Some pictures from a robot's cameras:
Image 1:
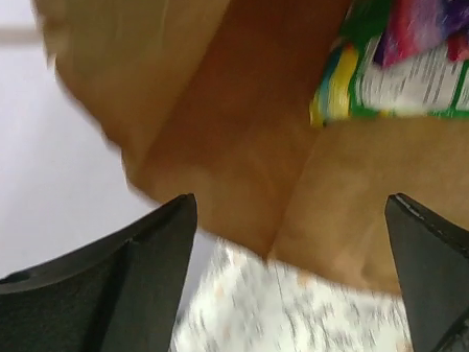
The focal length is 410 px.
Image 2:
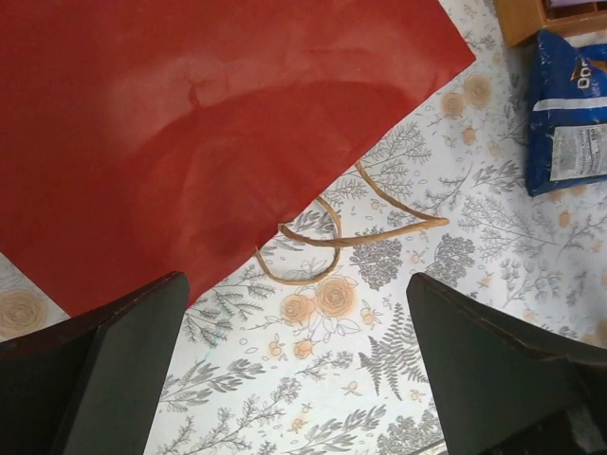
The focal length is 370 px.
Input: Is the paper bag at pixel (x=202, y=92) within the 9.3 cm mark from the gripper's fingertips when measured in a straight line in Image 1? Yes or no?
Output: no
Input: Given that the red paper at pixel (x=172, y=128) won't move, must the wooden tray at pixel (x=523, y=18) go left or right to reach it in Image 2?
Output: left
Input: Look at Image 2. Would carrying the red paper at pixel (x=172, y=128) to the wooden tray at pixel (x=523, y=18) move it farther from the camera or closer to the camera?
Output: farther
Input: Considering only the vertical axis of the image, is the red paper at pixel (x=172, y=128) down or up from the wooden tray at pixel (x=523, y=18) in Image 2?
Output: down
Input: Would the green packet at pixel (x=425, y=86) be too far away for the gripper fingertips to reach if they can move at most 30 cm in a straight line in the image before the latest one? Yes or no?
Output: no
